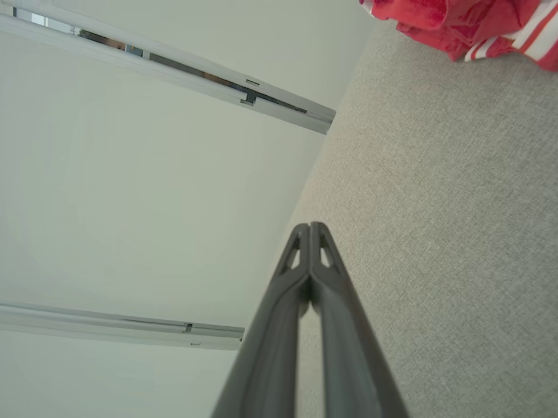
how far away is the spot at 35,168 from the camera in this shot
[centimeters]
approx. 81.7 cm
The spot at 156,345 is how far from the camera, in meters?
approx. 1.108 m
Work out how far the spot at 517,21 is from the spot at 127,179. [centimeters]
approx. 91.9 cm
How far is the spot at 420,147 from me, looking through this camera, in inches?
approx. 8.9 in
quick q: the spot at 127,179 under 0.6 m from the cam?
nope
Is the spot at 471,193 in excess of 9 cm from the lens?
yep
